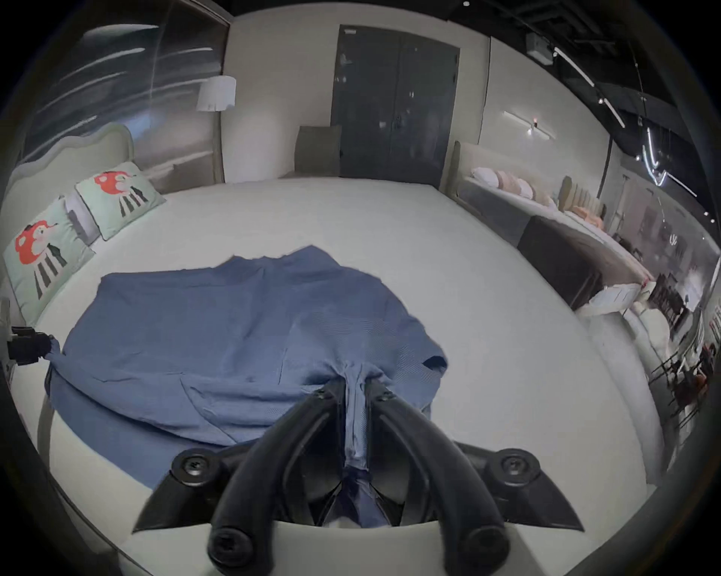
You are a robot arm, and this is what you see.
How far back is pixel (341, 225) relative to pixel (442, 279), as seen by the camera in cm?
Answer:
14.2 centimeters
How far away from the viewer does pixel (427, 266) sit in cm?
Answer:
36.9 centimeters
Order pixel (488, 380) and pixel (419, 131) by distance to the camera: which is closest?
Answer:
pixel (488, 380)
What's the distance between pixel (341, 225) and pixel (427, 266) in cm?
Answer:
22.9 centimeters
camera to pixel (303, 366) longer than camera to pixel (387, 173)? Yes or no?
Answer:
no
